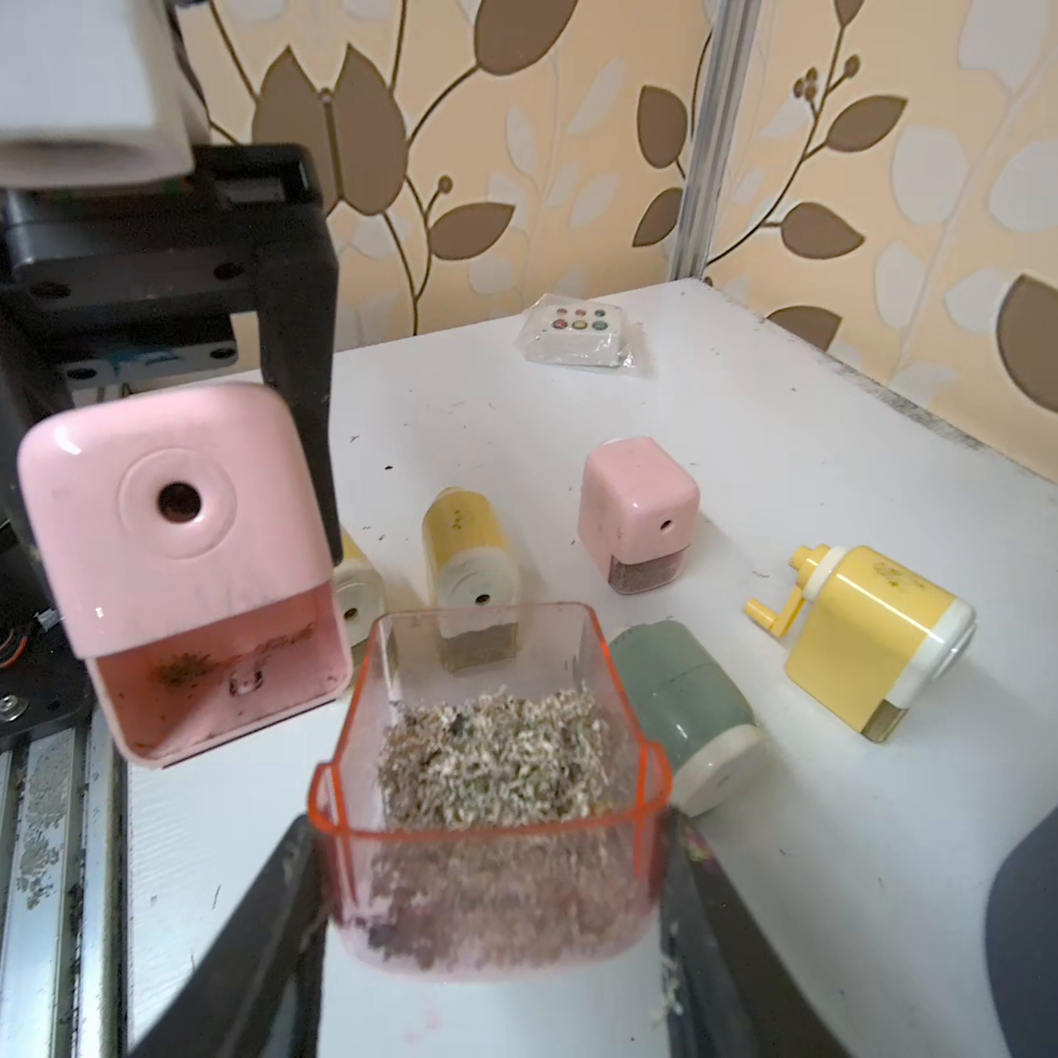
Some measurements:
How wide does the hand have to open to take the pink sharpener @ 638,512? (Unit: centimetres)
My estimate is 7.5 centimetres.
